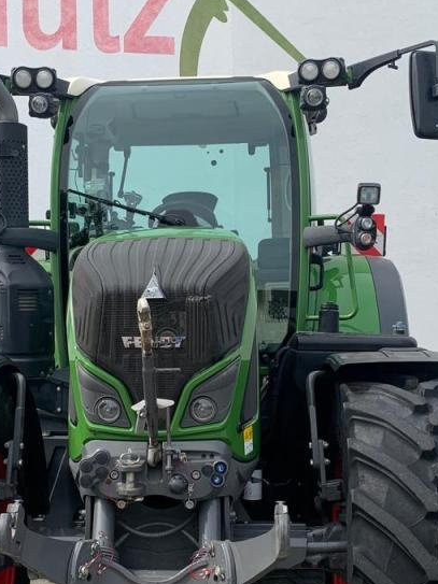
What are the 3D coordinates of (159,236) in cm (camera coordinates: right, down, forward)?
(-22, -21, 386)

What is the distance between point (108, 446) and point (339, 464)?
889mm

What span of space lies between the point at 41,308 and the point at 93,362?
1.29 meters

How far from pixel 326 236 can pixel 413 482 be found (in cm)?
147

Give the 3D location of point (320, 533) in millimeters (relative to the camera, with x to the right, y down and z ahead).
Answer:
(358, 857, 3597)

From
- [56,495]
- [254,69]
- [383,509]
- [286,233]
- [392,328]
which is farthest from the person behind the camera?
[254,69]

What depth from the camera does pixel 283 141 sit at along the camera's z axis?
483cm

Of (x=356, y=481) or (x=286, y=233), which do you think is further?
(x=286, y=233)

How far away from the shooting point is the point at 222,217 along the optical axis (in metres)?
4.88

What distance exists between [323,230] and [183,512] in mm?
1523

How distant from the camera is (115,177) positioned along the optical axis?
16.1ft

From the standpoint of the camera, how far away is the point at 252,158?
4.89 m

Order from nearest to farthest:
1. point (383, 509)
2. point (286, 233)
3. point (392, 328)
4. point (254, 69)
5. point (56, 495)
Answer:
point (383, 509)
point (56, 495)
point (286, 233)
point (392, 328)
point (254, 69)

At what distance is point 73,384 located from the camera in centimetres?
386

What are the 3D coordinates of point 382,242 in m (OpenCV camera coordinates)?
(1.22, -0.37, 7.80)

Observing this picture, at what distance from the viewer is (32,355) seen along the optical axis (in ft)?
16.1

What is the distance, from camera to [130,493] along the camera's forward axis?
3.54 metres

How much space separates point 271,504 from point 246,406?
23.0 inches

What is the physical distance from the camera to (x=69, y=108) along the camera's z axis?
4.87 m

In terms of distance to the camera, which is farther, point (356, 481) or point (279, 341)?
point (279, 341)

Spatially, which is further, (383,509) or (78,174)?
(78,174)

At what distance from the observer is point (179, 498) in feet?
11.7

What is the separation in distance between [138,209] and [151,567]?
6.05 ft
